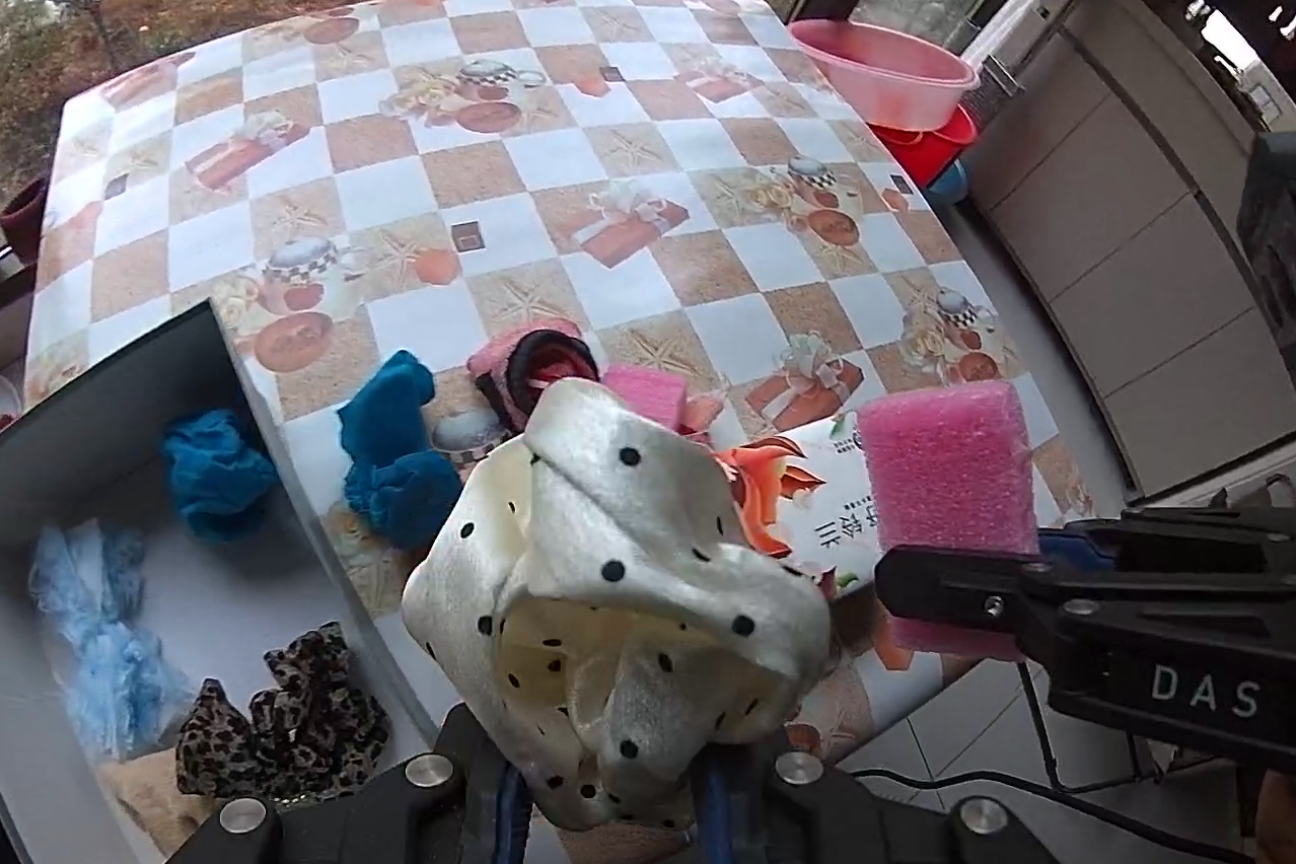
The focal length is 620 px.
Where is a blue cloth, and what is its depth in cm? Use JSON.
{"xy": [216, 474], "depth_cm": 24.0}
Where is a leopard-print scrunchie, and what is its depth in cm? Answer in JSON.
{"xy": [282, 732], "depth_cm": 23.4}
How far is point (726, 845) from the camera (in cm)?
7.1
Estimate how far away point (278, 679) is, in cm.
24.2
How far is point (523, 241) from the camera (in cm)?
39.4
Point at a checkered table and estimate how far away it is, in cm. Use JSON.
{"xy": [525, 159], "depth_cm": 41.7}
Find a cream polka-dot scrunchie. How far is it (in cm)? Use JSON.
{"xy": [627, 605], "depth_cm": 7.0}
